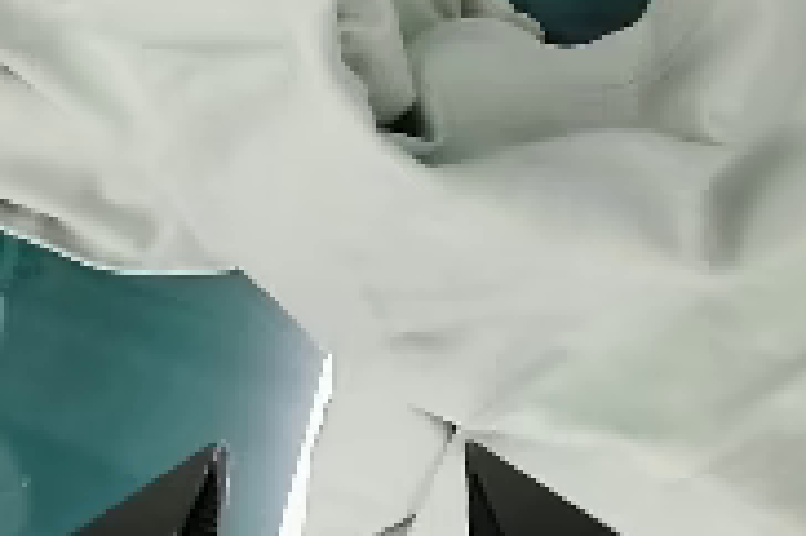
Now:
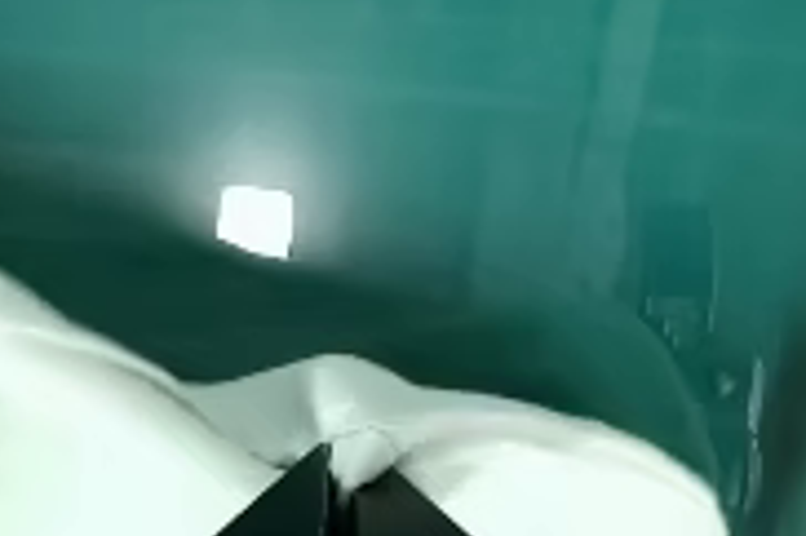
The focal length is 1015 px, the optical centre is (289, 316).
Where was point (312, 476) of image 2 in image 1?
on the gripper
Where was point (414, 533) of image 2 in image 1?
on the gripper
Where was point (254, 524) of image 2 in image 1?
on the gripper
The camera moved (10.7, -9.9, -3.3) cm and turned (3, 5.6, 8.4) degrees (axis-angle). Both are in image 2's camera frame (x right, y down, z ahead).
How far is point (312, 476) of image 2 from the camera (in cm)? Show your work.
Match in image 1: it moves with the camera, so can't triangulate
Depth: about 15.1 cm
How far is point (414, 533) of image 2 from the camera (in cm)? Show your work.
Match in image 1: it moves with the camera, so can't triangulate
Depth: about 12.8 cm
